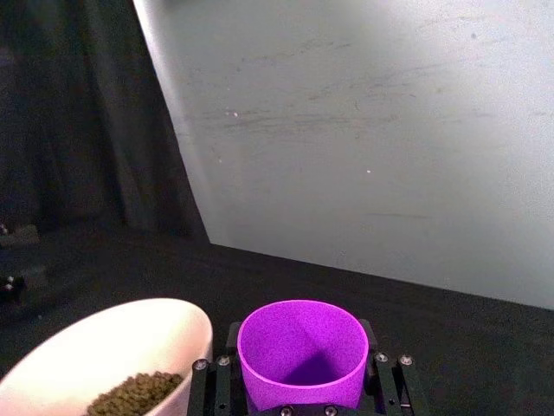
[request] Distance from the spot at pixel (x=316, y=244) to the spot at pixel (x=54, y=301), in centimeters? Just the number.
[reply] 55
[request] Distance from the spot at pixel (x=18, y=132) to the spot at pixel (x=155, y=152), in centimeters? Just the number.
[reply] 30
[request] Distance from the spot at pixel (x=515, y=237) to the spot at pixel (x=56, y=195), in centimeters? Just the number.
[reply] 99
